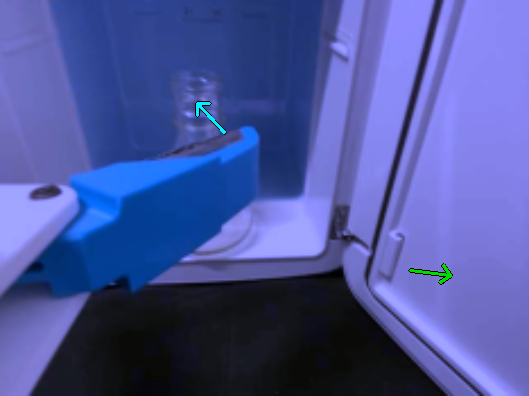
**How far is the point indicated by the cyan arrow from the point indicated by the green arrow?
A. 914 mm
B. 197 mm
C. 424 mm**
B

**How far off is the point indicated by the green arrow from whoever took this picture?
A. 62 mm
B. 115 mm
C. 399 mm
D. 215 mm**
D

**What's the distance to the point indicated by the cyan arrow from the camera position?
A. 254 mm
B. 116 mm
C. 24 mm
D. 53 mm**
A

